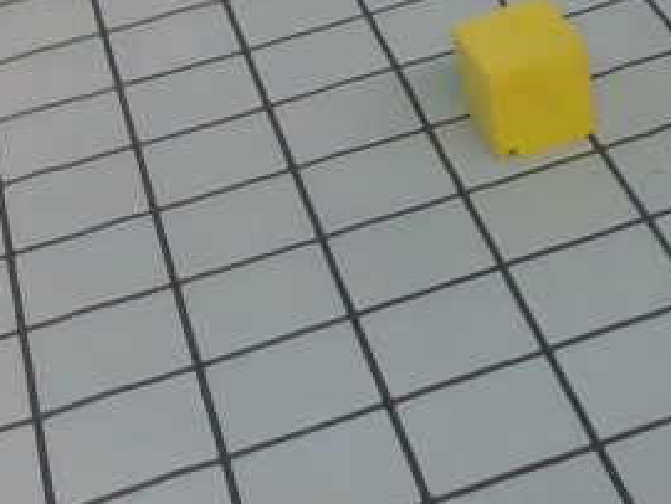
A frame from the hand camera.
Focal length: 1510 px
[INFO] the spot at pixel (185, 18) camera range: 23.7 in
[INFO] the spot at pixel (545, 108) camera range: 19.1 in
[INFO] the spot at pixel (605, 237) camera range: 18.1 in
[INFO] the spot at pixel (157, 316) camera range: 18.6 in
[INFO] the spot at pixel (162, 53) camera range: 23.1 in
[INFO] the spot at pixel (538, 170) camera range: 19.3 in
